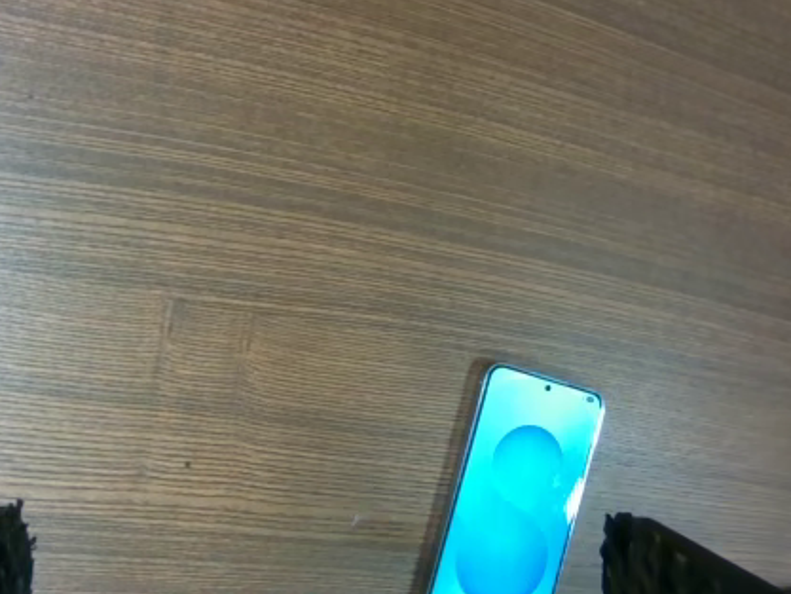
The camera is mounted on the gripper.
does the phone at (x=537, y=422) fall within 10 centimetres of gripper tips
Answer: No.
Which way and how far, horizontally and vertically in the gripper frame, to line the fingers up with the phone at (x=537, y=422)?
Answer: Right 10.7 centimetres, then down 11.0 centimetres.
